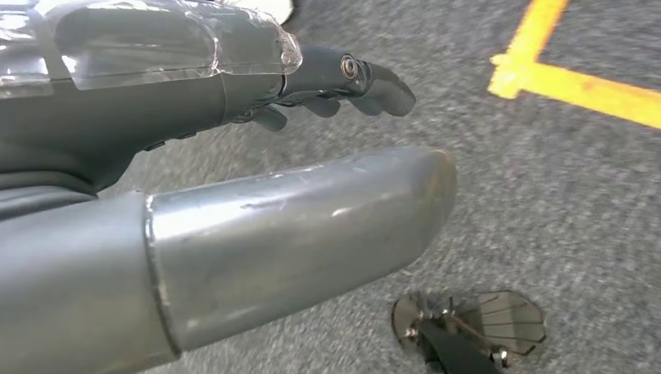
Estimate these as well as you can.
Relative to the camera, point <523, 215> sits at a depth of 377 millimetres.
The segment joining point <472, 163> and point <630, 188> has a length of 147 millimetres.
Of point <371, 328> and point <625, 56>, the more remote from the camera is point <371, 328>.
